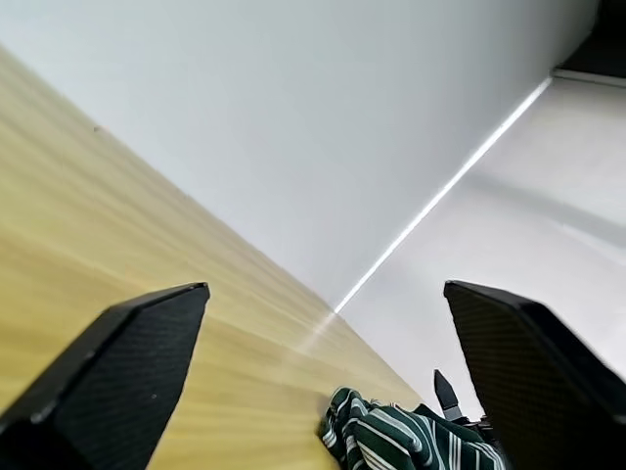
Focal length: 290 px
Are the camera and the spot at pixel x=271, y=178 less than 0.3 meters apart? Write 1 for yes and 0 for no. -> 0
How far apart are the spot at pixel x=510, y=413 and the spot at pixel x=191, y=117 in real space, point to point? (Unit: m) -> 0.64 meters.
Give the depth of the spot at pixel x=370, y=423 relative to the camera. (Unit: m) -> 0.30 meters.
how much further back is the spot at pixel x=191, y=117 compared to the spot at pixel x=510, y=413
(Unit: m) -> 0.49 meters.
Given the spot at pixel x=168, y=102 and the spot at pixel x=95, y=66, return the one farther from the camera. -> The spot at pixel x=168, y=102.
